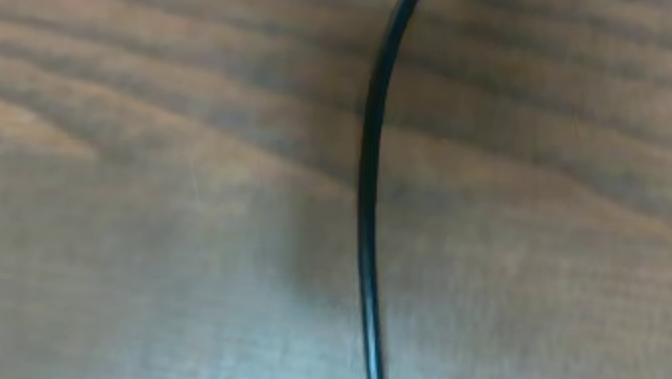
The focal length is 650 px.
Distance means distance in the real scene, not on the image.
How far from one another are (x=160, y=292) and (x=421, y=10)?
107mm

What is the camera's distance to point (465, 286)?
0.583 feet

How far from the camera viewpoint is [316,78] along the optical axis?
183mm

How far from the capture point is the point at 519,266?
0.581 ft

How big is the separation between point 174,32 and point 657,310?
0.153m

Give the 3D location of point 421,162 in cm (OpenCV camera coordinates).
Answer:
(2.3, -0.7, 18.0)

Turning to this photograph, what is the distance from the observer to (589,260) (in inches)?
6.93

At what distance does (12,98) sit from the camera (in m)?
0.188

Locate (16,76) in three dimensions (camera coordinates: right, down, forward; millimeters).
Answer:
(-93, -32, 188)

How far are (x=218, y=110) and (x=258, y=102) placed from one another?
0.038 feet

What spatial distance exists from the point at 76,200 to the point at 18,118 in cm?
2.9

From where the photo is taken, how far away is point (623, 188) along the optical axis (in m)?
0.176

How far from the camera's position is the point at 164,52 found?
0.186 meters

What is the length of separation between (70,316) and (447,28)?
0.440ft

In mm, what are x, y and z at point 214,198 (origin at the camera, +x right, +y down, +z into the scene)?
(-34, 3, 183)

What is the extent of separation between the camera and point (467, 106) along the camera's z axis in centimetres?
18.0

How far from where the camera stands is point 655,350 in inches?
6.84

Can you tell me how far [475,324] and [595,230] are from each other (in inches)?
1.61
